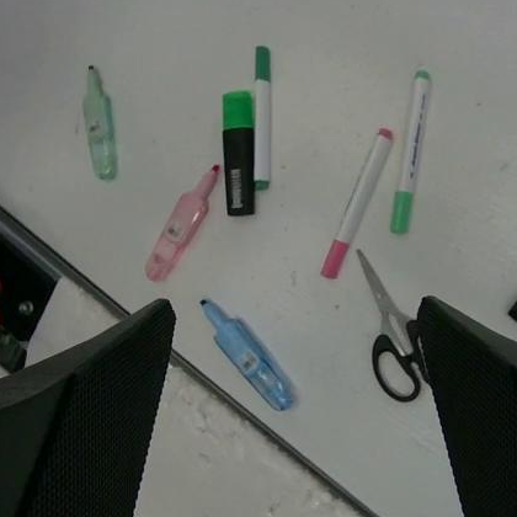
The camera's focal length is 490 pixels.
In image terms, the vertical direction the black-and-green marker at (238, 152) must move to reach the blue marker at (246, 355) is down.
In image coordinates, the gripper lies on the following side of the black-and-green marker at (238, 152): right.
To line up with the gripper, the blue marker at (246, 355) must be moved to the right in this image.
